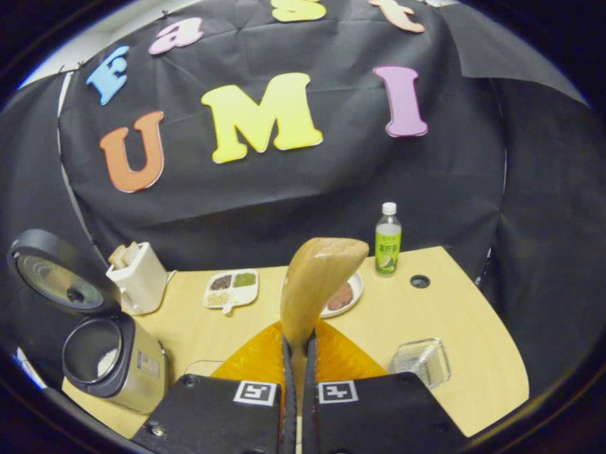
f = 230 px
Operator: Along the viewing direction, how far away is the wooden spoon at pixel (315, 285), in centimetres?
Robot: 9.5
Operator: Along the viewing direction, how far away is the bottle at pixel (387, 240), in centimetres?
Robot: 50.5
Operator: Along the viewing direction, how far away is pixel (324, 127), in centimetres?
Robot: 62.8
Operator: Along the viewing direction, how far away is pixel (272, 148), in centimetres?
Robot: 65.3
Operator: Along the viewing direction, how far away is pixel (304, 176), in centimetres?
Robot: 68.5
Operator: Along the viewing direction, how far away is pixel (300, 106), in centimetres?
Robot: 60.0
